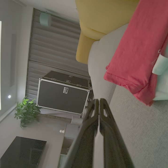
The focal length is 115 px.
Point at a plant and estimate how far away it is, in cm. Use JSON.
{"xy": [26, 111], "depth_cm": 305.0}
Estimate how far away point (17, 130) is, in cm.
291.9
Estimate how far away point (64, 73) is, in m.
3.524
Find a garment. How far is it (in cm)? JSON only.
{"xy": [147, 44], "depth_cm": 17.6}
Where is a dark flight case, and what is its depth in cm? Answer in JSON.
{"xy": [63, 92], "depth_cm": 272.0}
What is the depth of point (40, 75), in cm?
360.5
